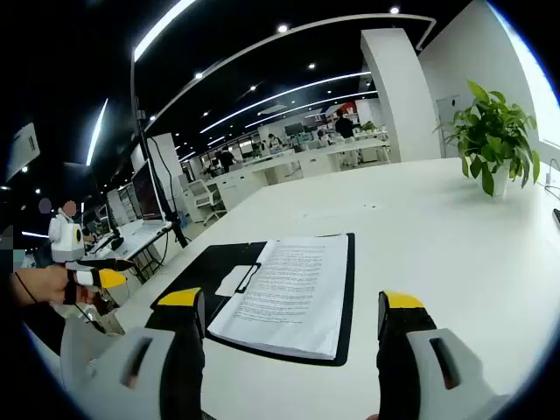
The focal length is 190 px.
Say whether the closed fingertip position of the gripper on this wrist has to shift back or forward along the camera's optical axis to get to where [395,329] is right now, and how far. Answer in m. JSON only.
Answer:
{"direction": "back", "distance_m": 0.041}

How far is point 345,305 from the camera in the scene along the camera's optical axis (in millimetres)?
253

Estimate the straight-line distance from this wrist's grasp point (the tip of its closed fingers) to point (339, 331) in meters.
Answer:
0.15

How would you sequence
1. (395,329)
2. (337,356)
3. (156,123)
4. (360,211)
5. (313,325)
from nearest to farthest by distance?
1. (395,329)
2. (337,356)
3. (313,325)
4. (360,211)
5. (156,123)

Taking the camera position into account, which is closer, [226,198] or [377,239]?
[377,239]

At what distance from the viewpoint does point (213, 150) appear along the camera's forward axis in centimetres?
544.7

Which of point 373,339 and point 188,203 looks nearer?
point 373,339

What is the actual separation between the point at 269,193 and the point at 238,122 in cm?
546.5

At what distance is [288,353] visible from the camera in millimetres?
198

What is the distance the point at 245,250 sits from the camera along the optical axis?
520 mm

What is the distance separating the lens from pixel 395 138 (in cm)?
226.0

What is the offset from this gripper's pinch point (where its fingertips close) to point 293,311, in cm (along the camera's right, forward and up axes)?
(0.7, 13.9, -9.3)

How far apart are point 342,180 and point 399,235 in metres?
0.57

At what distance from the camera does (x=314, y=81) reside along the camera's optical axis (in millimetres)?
4187

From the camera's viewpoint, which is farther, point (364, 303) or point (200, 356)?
point (364, 303)

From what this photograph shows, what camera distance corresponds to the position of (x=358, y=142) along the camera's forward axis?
267.2cm

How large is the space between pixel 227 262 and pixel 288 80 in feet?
16.79

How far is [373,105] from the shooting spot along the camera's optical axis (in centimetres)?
510.6

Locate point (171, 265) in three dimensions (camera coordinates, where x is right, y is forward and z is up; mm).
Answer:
(-417, 558, -188)

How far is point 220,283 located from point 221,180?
107.88 inches

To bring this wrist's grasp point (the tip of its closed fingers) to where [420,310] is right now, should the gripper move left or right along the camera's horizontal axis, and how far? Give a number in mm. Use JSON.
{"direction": "right", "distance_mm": 93}

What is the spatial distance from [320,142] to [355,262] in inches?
164.62

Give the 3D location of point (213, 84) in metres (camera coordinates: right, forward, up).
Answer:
(-1.614, 3.073, 2.827)

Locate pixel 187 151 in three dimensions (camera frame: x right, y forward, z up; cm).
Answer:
(-326.5, 521.3, 203.9)

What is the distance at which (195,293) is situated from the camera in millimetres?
123

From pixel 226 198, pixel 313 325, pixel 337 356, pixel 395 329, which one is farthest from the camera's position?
pixel 226 198

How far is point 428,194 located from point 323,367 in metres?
0.58
